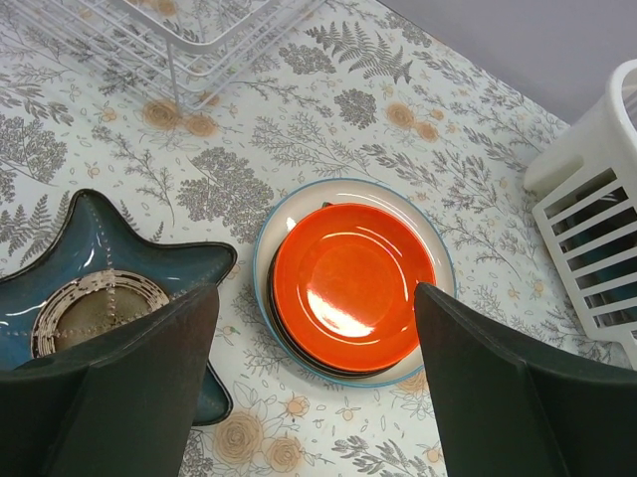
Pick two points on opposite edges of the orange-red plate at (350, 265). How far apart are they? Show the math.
Real size ~ 14.9 cm
Edge pixels: (328, 364), (373, 207)
Apparent size = sqrt((373 - 328)**2 + (364 - 207)**2) = 163 px
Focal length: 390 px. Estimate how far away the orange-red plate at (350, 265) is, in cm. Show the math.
Depth = focal length * real size / apparent size = 390 * 14.9 / 163 = 35.7 cm
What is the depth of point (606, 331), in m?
0.412
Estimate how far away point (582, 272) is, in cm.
42.8
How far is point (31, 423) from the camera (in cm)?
5.5
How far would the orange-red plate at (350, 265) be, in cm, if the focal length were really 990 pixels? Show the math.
Depth = focal length * real size / apparent size = 990 * 14.9 / 163 = 90.5 cm
